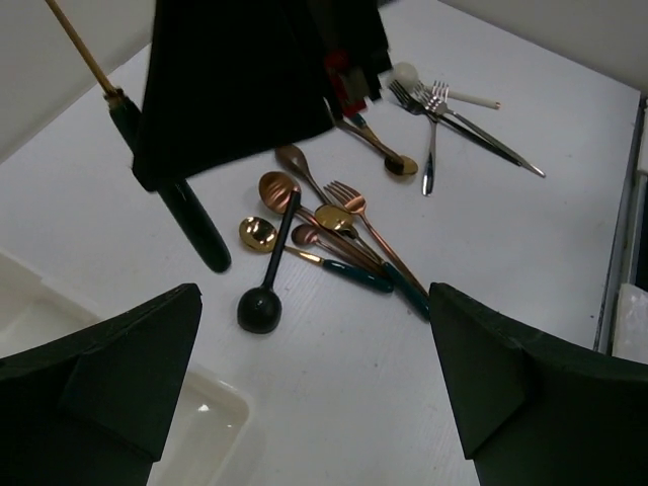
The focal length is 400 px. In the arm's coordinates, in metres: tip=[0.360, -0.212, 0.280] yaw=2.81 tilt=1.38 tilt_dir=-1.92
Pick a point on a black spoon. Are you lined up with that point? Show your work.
Black spoon: pixel (265, 294)
Going straight down, the gripper lands at: (290, 395)
Gap right in the picture ≈ -0.030 m
Gap up in the picture ≈ 0.093 m
Picture right, in the arm's axes = (cos(yaw), sin(yaw)) = (cos(2.81), sin(2.81)) = (-0.946, 0.326)
Picture up, in the arm's axes = (-sin(yaw), cos(yaw)) = (-0.326, -0.946)
Move = gap right × picture right + gap up × picture up = -0.030 × (-0.946, 0.326) + 0.093 × (-0.326, -0.946) = (-0.002, -0.098) m
Goal = tip + move = (0.360, -0.212) + (-0.002, -0.098) = (0.358, -0.310) m
Length of the move = √((-0.002)² + (-0.098)²) = 0.098 m
Lined up (within 0.02 m)? 0.098 ≥ 0.02, so no
